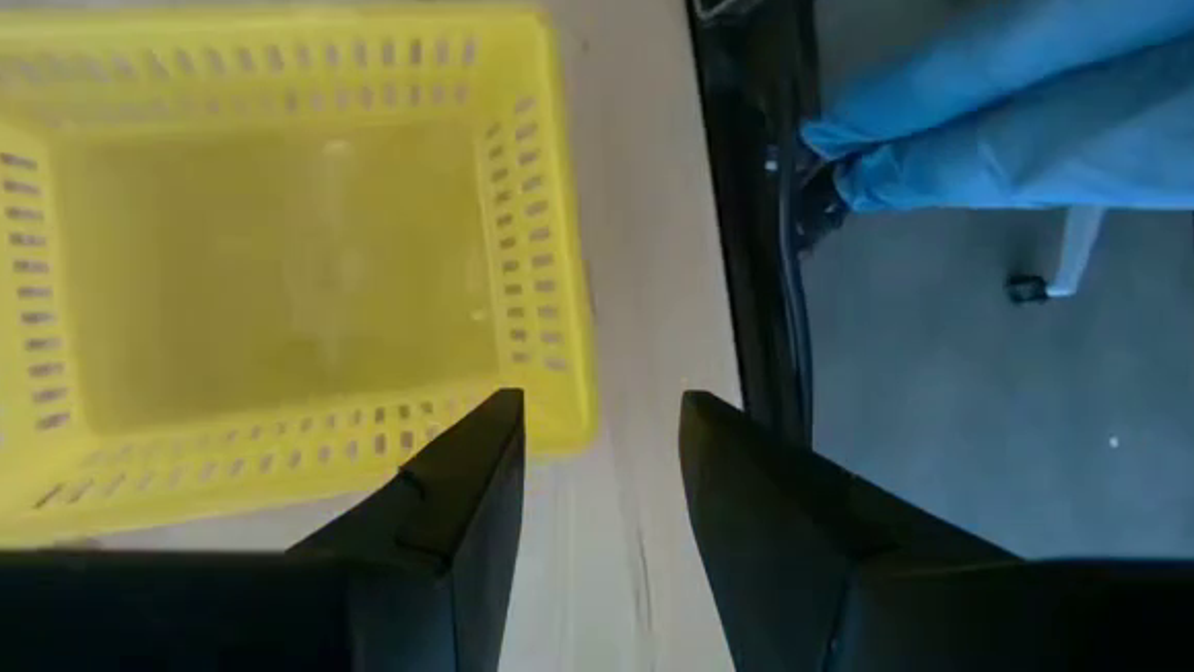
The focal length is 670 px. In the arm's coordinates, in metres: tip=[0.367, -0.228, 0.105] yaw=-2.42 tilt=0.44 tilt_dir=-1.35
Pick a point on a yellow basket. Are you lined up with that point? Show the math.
Yellow basket: pixel (234, 252)
Going straight down, the gripper lands at: (536, 388)
Gap right in the picture ≈ -0.085 m
Gap up in the picture ≈ 0.040 m
Picture right, in the arm's axes = (cos(yaw), sin(yaw)) = (cos(-2.42), sin(-2.42)) = (-0.751, -0.661)
Picture up, in the arm's axes = (-sin(yaw), cos(yaw)) = (0.661, -0.751)
Move = gap right * picture right + gap up * picture up = -0.085 * (-0.751, -0.661) + 0.040 * (0.661, -0.751) = (0.090, 0.026) m
Goal = tip + move = (0.367, -0.228) + (0.090, 0.026) = (0.457, -0.202) m
Length of the move = sqrt(0.090^2 + 0.026^2) = 0.094 m
Lined up (within 0.02 m)? 0.094 >= 0.02, so no
